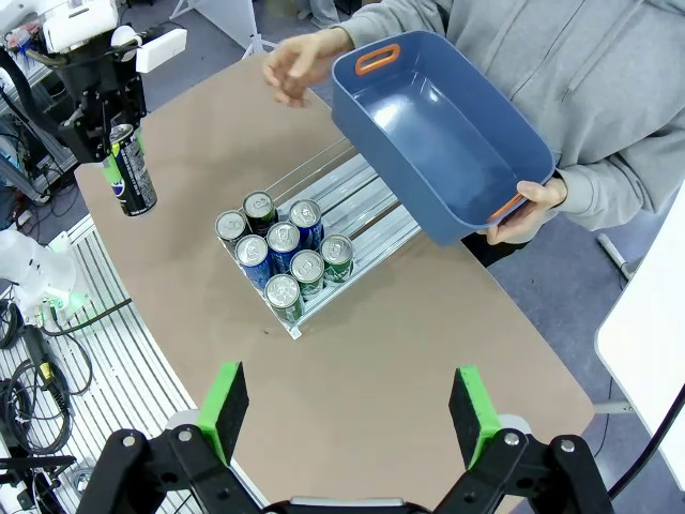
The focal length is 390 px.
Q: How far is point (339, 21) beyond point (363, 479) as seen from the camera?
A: around 148.1 cm
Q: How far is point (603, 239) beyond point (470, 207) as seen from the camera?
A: around 119.5 cm
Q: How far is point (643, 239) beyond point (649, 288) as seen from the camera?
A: around 103.4 cm
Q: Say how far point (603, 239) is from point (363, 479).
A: around 182.7 cm
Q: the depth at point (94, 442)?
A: around 71.0 cm
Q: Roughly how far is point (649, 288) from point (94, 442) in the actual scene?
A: around 139.7 cm
